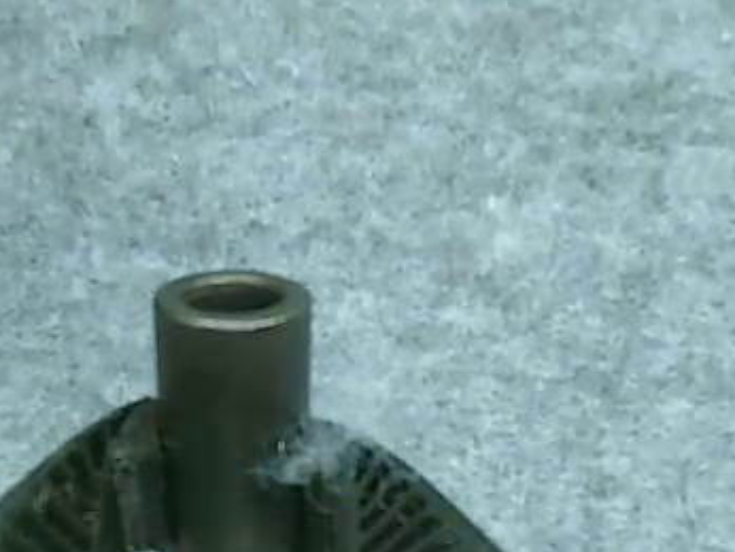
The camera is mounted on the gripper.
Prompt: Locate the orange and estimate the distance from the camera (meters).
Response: no orange in this image

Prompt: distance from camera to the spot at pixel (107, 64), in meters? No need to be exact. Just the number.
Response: 0.16

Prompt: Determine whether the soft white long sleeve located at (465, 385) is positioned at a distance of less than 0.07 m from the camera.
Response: no soft white long sleeve in view

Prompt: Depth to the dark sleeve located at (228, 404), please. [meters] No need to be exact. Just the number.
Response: 0.10

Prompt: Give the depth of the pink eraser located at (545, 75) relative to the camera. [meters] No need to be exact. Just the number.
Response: pink eraser not found

